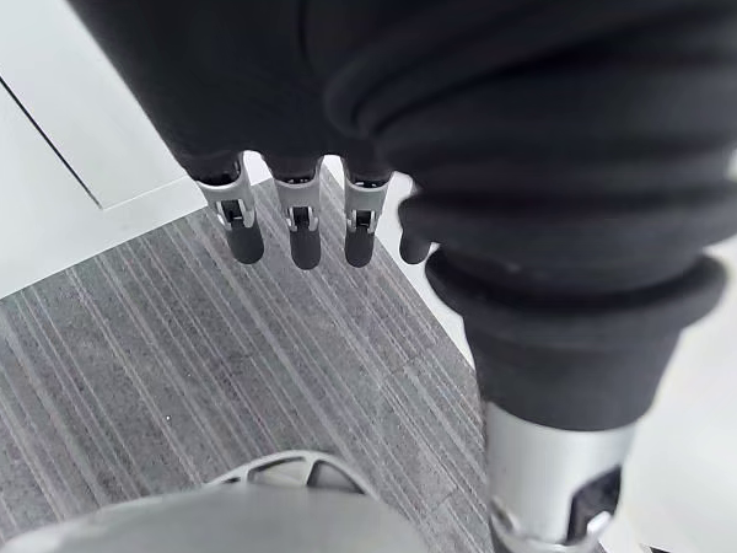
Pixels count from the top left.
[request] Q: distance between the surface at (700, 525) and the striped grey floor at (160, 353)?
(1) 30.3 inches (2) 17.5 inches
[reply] (1) 30.3 inches
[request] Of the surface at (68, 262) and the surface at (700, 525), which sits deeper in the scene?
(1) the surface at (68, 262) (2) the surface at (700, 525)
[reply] (1) the surface at (68, 262)
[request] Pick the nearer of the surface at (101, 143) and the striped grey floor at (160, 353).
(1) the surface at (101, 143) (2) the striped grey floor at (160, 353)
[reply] (1) the surface at (101, 143)
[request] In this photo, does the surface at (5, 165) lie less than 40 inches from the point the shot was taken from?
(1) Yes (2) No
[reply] (1) Yes
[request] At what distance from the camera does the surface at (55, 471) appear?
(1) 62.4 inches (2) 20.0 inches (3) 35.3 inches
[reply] (2) 20.0 inches
